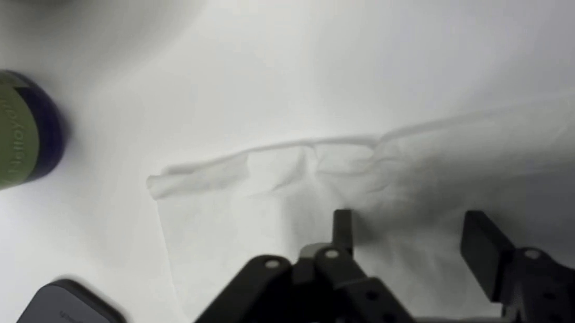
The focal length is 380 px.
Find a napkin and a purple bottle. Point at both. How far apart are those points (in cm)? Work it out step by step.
Napkin: pixel (218, 230), depth ≈ 18.4 cm
Purple bottle: pixel (29, 130), depth ≈ 15.6 cm
Offset across the image ≈ 8.0 cm
Depth offset = 18.4 − 15.6 = 2.8 cm
Straight-line distance = √(offset across the image² + depth offset²) = √(8.0² + 2.8²) = 8.5 cm
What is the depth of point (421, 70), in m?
0.158
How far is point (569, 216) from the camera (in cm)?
16.7
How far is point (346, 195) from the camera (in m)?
0.174
